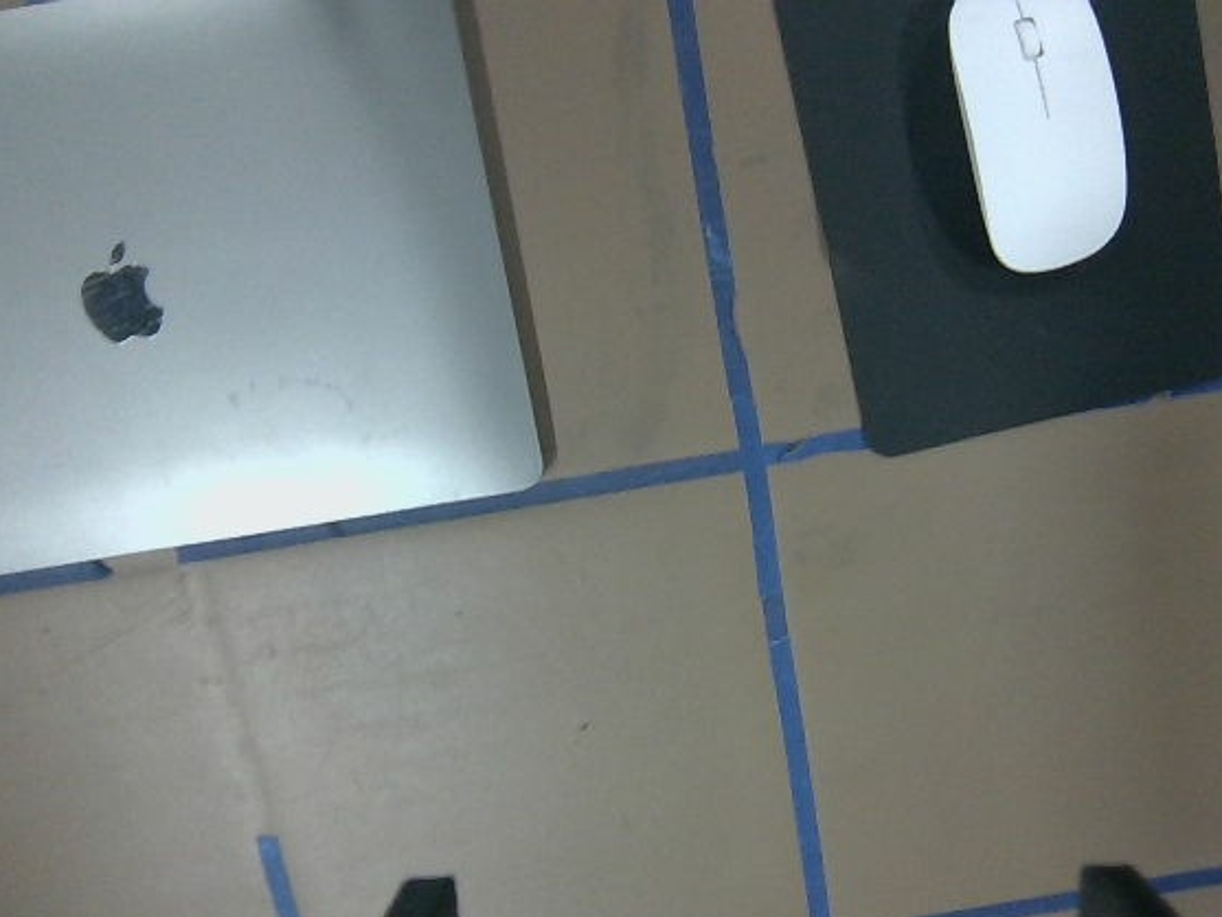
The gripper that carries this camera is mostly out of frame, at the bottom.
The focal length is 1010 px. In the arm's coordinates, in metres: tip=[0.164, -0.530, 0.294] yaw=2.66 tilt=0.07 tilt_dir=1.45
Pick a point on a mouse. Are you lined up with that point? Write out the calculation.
Mouse: at (1036, 86)
Where the gripper would land: (701, 558)
Gap right in the image ≈ 0.130 m
Gap up in the image ≈ 0.187 m
Image right, in the arm's axes = (cos(yaw), sin(yaw)) = (cos(2.66), sin(2.66)) = (-0.886, 0.463)
Image up, in the arm's axes = (-sin(yaw), cos(yaw)) = (-0.463, -0.886)
Move = gap right × image right + gap up × image up = 0.130 × (-0.886, 0.463) + 0.187 × (-0.463, -0.886) = (-0.202, -0.105) m
New position = tip + move = (0.164, -0.530) + (-0.202, -0.105) = (-0.038, -0.635) m
Distance to move = √((-0.202)² + (-0.105)²) = 0.228 m
Lined up (within 0.02 m)? 0.228 ≥ 0.02, so no
